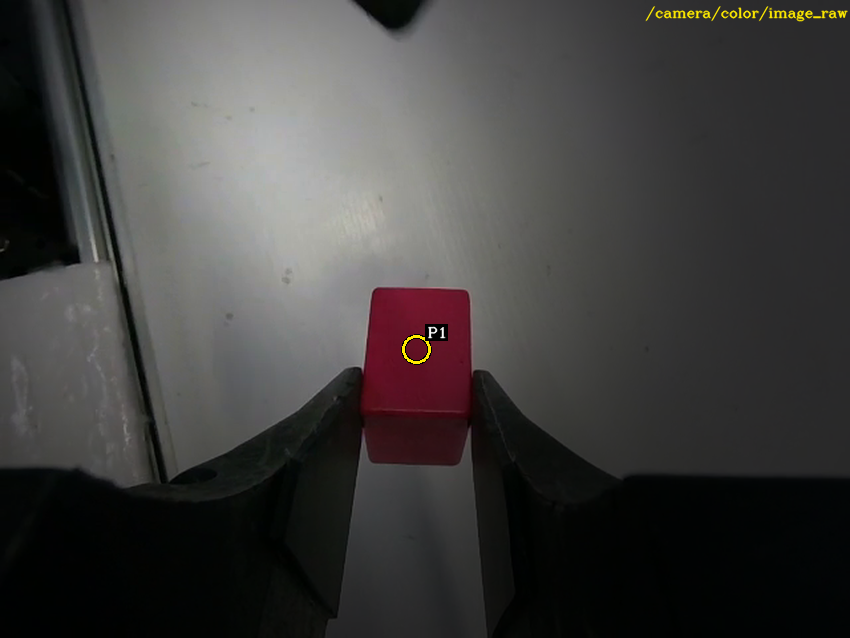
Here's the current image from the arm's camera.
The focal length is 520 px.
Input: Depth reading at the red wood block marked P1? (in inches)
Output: 5.7 inches
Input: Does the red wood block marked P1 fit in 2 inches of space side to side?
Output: Yes
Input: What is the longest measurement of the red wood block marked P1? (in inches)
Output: 2.1 inches
